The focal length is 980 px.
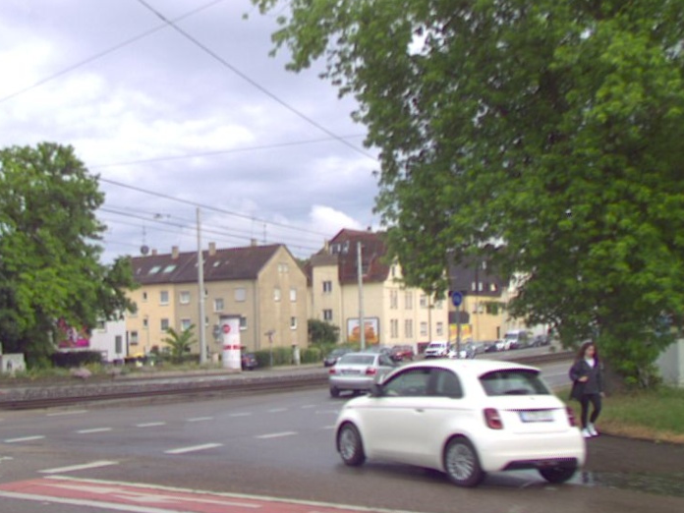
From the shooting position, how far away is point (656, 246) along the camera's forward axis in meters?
19.2

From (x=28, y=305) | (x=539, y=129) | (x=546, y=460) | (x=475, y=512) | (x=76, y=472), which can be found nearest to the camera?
(x=475, y=512)

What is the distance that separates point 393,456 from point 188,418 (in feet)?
36.5

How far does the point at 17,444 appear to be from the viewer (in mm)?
15802

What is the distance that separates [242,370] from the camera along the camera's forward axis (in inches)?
2803

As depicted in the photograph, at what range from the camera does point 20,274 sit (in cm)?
5943

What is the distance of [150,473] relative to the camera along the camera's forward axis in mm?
12516

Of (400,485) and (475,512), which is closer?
(475,512)

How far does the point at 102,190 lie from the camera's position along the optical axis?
58.7 m

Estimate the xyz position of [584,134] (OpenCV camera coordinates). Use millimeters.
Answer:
(4457, -2206, 19963)

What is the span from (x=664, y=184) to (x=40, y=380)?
39888 millimetres

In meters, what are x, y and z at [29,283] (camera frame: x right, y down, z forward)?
(-17.80, 1.41, 54.12)

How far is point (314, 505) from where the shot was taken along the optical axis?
1013cm

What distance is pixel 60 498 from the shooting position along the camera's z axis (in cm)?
995

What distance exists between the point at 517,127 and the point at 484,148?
870mm

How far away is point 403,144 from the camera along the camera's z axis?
21.5 m

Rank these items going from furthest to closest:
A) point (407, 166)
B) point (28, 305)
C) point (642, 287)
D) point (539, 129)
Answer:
point (28, 305)
point (407, 166)
point (539, 129)
point (642, 287)

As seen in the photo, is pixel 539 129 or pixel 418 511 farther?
pixel 539 129

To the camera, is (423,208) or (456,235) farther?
(423,208)

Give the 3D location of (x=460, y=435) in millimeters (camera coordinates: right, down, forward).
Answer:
(1388, 2105, 12092)

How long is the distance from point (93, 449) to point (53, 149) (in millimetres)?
43441

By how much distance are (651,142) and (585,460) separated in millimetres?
10035

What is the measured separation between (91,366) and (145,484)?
5362 centimetres
